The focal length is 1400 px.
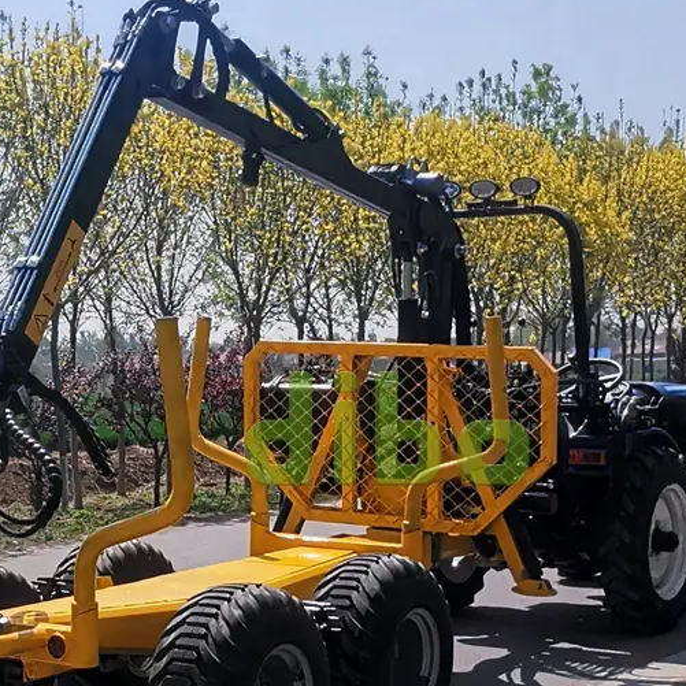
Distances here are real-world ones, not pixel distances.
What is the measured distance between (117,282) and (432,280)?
10.4 m

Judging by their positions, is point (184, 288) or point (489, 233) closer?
point (184, 288)

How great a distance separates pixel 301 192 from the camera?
66.4 feet

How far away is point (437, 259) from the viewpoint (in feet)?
30.6

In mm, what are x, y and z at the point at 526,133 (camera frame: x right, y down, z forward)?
(3823, -4370, 29279)

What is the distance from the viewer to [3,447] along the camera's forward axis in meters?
5.90

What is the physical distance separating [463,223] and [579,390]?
13584 millimetres

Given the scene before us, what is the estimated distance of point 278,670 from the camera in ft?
18.6

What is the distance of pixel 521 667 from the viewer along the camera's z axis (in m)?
8.31

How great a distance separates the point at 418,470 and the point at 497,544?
0.67 metres

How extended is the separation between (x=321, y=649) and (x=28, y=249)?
2.23 meters

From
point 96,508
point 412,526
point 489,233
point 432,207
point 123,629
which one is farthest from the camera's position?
point 489,233

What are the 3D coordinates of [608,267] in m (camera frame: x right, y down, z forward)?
(5.20, -1.48, 27.59)

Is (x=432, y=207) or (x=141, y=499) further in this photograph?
(x=141, y=499)

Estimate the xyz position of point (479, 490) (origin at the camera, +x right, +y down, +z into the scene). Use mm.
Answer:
(767, 829, 7899)

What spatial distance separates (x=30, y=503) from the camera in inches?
692

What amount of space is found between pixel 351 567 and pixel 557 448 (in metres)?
2.78

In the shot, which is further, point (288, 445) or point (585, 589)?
point (585, 589)

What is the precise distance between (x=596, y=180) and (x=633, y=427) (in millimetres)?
21317

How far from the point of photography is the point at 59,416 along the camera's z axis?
1677 centimetres

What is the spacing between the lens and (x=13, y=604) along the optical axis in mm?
6196

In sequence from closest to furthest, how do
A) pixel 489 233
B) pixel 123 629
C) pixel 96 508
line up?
pixel 123 629 → pixel 96 508 → pixel 489 233

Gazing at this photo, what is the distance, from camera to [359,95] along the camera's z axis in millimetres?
29630
